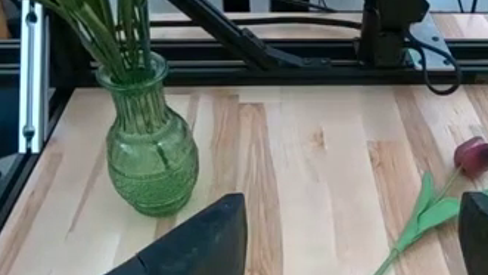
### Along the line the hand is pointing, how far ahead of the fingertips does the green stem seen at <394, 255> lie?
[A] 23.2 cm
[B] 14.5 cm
A

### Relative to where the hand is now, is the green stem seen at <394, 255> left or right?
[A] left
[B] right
B

